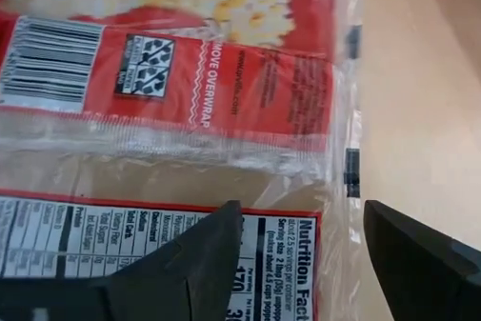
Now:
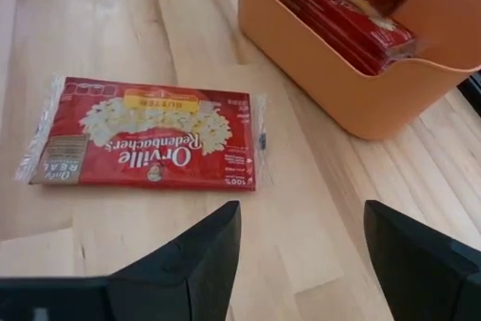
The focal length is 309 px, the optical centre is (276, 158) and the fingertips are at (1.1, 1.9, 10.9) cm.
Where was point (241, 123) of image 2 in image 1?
[314, 1]
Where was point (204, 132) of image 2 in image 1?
[239, 20]
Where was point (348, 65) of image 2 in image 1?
out of view
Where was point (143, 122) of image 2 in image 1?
out of view
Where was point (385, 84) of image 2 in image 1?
out of view
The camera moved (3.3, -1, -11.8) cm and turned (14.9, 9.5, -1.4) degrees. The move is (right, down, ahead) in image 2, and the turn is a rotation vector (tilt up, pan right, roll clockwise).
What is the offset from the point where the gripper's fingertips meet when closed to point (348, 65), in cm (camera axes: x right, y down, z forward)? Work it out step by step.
In image 1: out of view, so can't triangulate
Depth: about 28.6 cm
Right of the camera = (x - centre x) * depth / focal length = (348 - 276) * 28.6 / 309 = 6.7 cm
Down from the camera = (y - centre y) * depth / focal length = (65 - 158) * 28.6 / 309 = -8.6 cm
From the fingertips = (right, down, depth) - fingertips = (6.7, -8.6, 28.6) - (1.1, 1.9, 10.9) = (5.6, -10.5, 17.7) cm
Would closing now pinch that exact spot? no
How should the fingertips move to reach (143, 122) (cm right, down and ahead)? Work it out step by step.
In image 1: out of view, so can't triangulate
Depth: about 26.1 cm
Right of the camera = (x - centre x) * depth / focal length = (143 - 276) * 26.1 / 309 = -11.2 cm
Down from the camera = (y - centre y) * depth / focal length = (122 - 158) * 26.1 / 309 = -3.0 cm
From the fingertips = (right, down, depth) - fingertips = (-11.2, -3.0, 26.1) - (1.1, 1.9, 10.9) = (-12.3, -4.9, 15.2) cm
Would closing now pinch that exact spot? no
